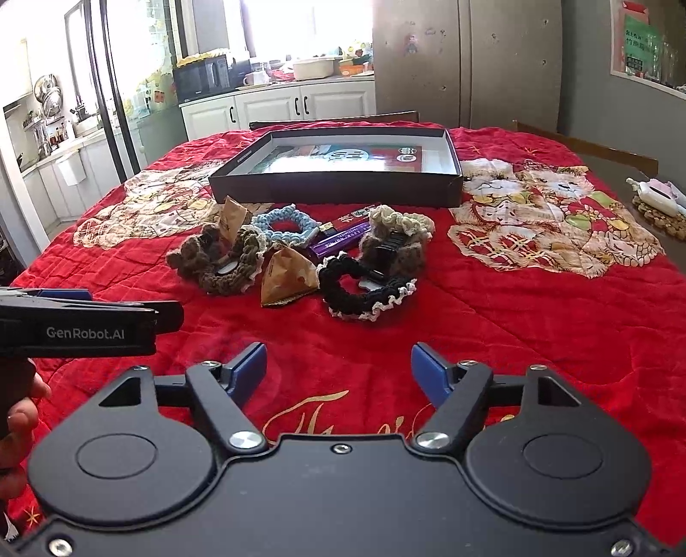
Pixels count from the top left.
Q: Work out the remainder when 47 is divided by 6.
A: The remainder is 5.
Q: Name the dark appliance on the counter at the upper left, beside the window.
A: A microwave oven.
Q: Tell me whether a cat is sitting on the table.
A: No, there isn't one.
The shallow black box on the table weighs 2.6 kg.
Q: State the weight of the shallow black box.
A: The shallow black box weighs 2.6 kg.
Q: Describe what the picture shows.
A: A gripper faces a table with a red quilted cover, where several scrunchies and small packets lie in front of a shallow black box, with a kitchen in the background.
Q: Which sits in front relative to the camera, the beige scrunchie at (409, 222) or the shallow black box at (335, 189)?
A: The beige scrunchie
